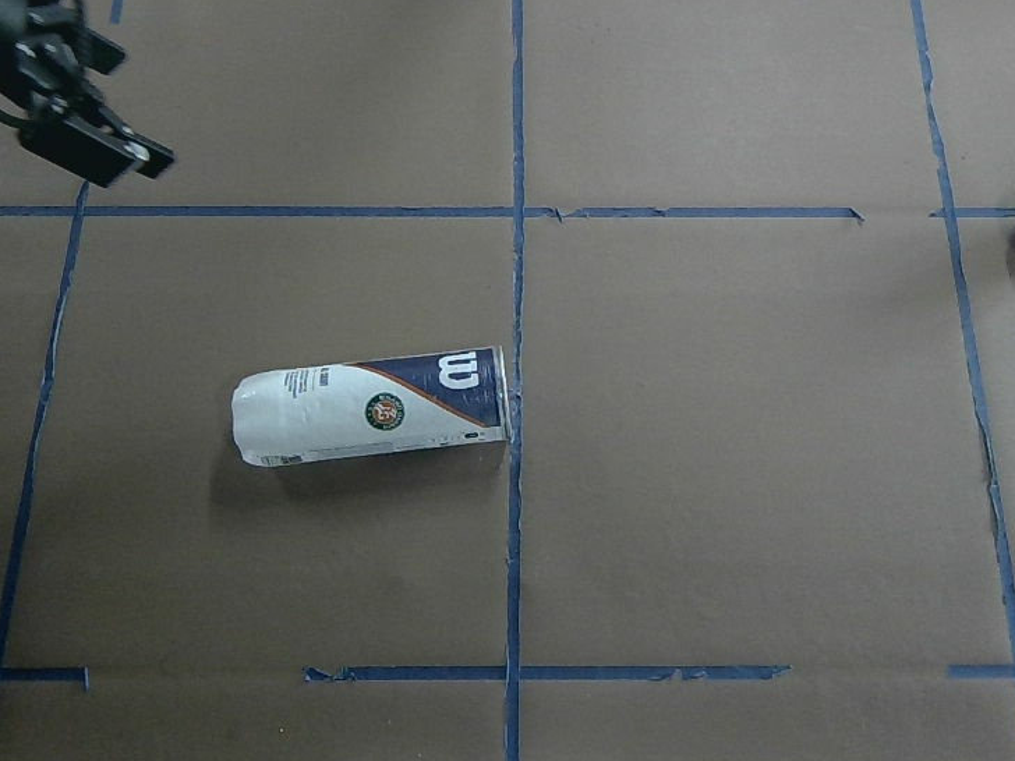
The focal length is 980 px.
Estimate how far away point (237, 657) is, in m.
0.760
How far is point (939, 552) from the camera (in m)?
0.791
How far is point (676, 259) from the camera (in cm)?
88.3
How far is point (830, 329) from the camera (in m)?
0.859
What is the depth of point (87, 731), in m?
0.738
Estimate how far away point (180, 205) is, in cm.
89.7
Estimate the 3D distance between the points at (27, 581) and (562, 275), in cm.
50.7
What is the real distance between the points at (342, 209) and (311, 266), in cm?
6.1
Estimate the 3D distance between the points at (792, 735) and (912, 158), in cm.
53.2
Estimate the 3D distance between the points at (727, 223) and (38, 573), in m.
0.656
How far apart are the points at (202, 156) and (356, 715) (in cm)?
51.9
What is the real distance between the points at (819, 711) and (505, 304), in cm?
41.5
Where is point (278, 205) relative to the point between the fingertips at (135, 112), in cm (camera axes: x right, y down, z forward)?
2.4, 2.8, 25.9
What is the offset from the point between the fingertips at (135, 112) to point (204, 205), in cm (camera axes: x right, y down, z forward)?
-4.4, 2.9, 25.7
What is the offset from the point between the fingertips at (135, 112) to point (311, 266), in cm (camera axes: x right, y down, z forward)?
5.8, 8.6, 24.2
